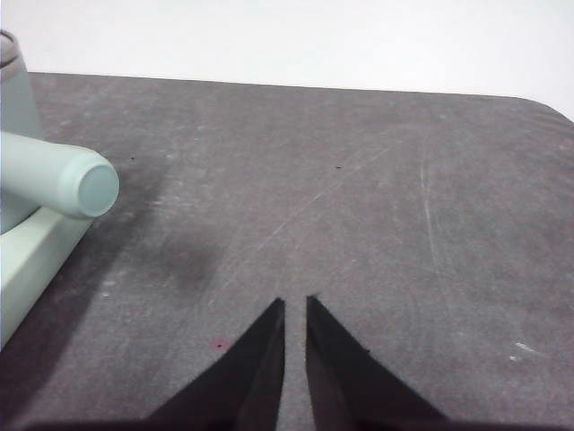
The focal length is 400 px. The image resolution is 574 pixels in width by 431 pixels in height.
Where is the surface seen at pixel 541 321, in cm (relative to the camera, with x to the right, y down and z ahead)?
(17.1, 7.4, 28.2)

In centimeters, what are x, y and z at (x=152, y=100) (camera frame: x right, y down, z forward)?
(-20.5, -16.6, 59.0)

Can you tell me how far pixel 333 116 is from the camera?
0.583 metres

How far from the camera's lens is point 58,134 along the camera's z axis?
47.8cm

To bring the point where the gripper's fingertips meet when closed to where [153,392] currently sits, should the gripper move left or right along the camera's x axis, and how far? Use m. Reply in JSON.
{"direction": "left", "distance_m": 0.077}

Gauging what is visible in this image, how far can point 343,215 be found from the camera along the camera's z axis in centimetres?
37.5

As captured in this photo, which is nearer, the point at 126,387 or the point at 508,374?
the point at 126,387

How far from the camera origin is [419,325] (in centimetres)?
27.2

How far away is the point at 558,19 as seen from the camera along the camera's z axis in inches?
24.73

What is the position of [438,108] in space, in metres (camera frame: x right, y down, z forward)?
(0.228, -0.168, 0.643)

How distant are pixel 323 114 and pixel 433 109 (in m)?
0.182

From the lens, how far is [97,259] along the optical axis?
305 mm

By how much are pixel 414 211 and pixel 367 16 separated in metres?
0.389

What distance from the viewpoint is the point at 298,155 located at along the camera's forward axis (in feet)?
1.549

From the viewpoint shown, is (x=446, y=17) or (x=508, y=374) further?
(x=446, y=17)

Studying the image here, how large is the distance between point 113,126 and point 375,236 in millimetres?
357

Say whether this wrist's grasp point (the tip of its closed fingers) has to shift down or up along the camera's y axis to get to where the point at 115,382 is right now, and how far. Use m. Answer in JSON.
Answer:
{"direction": "down", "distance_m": 0.063}

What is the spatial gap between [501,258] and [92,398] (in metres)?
0.310

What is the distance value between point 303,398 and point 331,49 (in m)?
0.570

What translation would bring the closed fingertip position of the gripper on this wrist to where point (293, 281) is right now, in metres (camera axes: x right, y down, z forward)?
(-0.001, 0.020, 0.176)

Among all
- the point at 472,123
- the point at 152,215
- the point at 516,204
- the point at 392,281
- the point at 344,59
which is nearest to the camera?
the point at 392,281

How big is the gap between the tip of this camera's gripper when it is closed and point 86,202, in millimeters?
116

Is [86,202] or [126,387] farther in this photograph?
[126,387]

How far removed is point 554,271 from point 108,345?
33.3 cm

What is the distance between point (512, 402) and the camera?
0.754ft

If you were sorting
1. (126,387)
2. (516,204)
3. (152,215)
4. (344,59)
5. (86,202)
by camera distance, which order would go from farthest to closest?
1. (344,59)
2. (516,204)
3. (152,215)
4. (126,387)
5. (86,202)

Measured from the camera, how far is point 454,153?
50.1 cm
